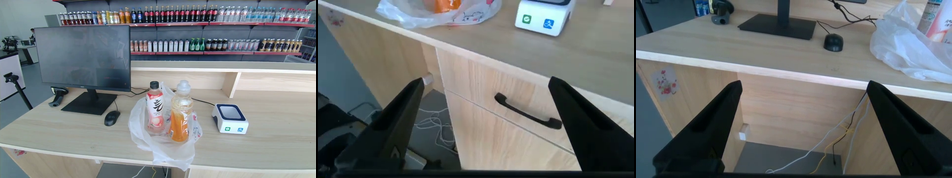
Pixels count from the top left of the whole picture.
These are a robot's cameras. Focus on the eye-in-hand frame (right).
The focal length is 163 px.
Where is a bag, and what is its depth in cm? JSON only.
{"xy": [907, 44], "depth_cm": 33.2}
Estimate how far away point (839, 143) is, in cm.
108.5
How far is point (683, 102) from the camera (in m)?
0.52
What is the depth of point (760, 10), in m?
0.66
